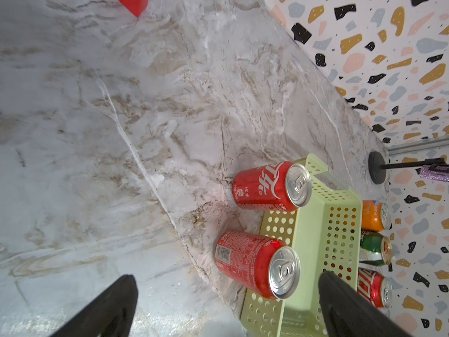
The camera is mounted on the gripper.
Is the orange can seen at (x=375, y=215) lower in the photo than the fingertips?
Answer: no
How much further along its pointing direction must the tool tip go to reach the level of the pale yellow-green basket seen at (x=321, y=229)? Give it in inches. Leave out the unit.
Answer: 10.8
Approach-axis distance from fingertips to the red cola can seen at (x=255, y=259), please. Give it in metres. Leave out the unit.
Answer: 0.099
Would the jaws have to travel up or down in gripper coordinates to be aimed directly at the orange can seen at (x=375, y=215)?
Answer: down
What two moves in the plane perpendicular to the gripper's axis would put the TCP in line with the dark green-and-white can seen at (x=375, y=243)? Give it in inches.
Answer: right: 11.7 / down: 7.8
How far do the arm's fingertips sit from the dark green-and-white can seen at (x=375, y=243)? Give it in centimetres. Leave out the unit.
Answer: 41.8
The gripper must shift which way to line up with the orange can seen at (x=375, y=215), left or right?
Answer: right
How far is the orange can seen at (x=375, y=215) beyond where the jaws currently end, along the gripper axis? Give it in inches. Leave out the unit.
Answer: 9.9
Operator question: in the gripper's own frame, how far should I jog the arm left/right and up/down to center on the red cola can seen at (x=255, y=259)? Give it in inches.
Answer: right: 1.4 / down: 3.9
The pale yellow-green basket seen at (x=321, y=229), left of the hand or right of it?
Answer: right
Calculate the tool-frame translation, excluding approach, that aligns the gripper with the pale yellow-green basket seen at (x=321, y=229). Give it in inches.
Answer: right: 8.6 / down: 8.5
